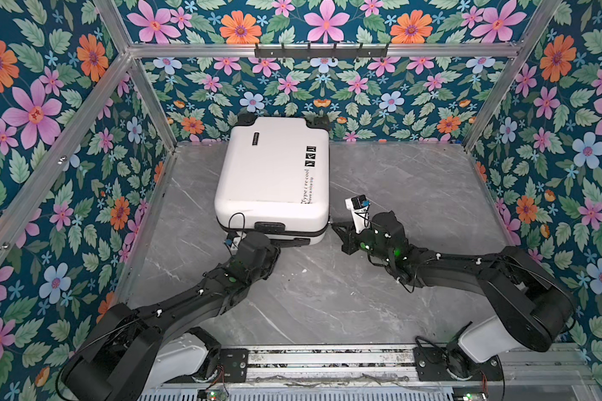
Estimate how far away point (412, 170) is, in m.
1.143
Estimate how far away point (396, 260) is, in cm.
71.0
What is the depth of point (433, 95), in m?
1.095
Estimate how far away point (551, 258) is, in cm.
86.4
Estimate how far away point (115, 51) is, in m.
0.920
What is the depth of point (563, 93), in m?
0.821
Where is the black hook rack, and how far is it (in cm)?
(282, 52), 93.6 cm
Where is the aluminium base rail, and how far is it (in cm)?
(270, 365), 76.3 cm
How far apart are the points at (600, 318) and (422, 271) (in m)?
0.482
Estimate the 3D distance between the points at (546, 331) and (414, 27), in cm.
80.1
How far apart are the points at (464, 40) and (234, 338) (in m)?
1.064
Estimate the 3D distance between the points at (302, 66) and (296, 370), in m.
0.858
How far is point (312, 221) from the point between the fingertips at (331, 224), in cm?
8.4
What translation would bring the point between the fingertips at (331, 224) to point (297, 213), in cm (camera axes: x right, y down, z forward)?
-9.5, -4.4, -7.9
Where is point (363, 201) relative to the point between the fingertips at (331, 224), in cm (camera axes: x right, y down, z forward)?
7.0, -7.5, -10.3
